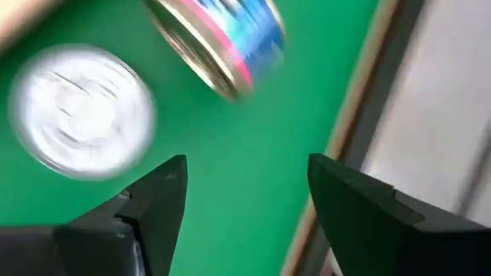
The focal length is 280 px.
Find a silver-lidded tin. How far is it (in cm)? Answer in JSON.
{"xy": [82, 113], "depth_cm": 18.5}
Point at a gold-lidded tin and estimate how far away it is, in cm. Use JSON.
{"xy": [216, 18], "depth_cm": 13.2}
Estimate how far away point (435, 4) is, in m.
0.237
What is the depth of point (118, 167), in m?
0.192
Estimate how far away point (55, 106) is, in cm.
18.1
